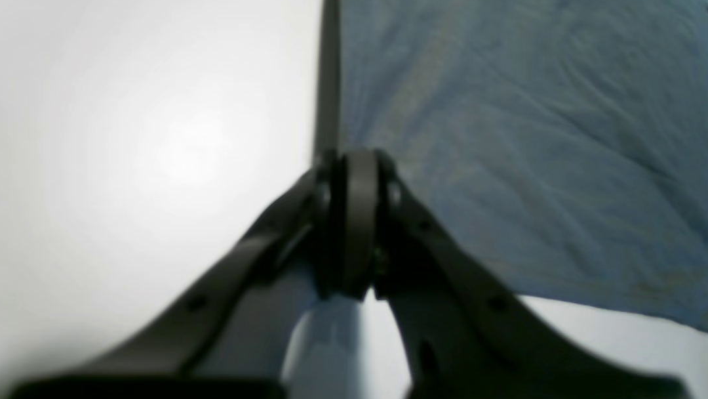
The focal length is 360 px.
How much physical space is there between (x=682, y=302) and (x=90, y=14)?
13.47 inches

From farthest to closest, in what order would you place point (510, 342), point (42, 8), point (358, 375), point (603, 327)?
point (603, 327) → point (358, 375) → point (42, 8) → point (510, 342)

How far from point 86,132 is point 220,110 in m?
0.035

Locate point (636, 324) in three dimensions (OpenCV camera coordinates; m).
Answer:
(0.170, 0.075, 0.216)

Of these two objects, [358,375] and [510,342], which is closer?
[510,342]

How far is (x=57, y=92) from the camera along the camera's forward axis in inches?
3.53

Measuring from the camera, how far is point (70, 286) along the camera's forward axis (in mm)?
87

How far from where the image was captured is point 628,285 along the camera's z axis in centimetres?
21.3

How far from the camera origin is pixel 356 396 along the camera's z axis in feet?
0.416

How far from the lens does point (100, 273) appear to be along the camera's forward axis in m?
0.090

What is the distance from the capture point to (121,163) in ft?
0.311

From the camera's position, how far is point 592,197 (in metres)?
0.215

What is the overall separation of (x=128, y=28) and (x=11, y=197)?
53 millimetres

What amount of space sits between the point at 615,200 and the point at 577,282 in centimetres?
7.2

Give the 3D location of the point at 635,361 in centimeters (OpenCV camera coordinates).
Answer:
(16.6, 9.5, 21.0)

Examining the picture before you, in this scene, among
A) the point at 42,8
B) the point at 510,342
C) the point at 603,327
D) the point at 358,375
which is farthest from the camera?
the point at 603,327

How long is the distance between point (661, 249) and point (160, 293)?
0.294 m

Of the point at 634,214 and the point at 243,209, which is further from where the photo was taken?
the point at 634,214

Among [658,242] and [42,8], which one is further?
[658,242]

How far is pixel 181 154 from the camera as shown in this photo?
102 millimetres

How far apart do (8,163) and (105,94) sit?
0.091ft

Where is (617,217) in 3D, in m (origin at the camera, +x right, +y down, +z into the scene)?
(0.165, 0.011, 0.223)

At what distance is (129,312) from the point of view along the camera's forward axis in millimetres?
93
